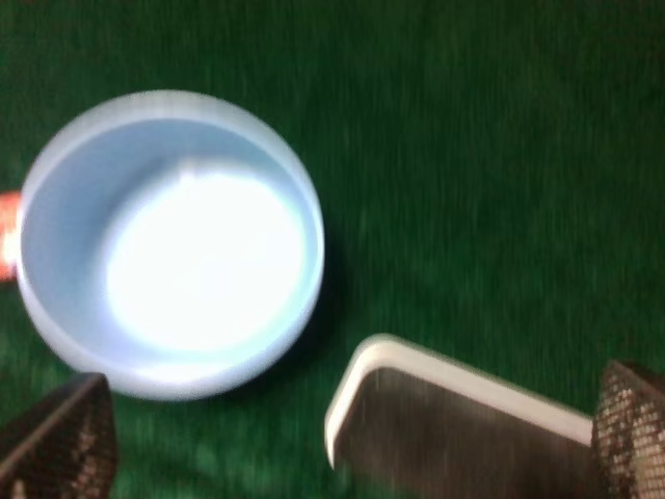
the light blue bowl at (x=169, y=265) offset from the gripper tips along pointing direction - 169 mm
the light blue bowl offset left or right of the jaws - left 78 mm
